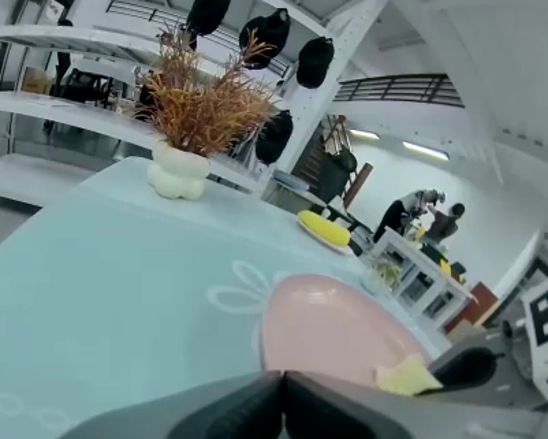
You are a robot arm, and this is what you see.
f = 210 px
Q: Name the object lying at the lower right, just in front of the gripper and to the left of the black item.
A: A pale yellow star-shaped object
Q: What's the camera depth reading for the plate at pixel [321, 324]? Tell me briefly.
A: Somewhere near 20.9 centimetres.
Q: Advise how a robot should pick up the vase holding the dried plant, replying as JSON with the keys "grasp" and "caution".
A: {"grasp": "close the gripper gently around the body of the vase, below the stems", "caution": "keep it upright and avoid crushing the dry stems"}
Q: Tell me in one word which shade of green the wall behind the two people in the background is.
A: White
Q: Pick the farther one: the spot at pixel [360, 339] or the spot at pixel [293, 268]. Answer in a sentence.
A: The more distant is the spot at pixel [293, 268].
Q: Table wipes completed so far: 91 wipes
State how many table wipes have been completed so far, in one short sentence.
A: So far, 91 table wipes have been completed.
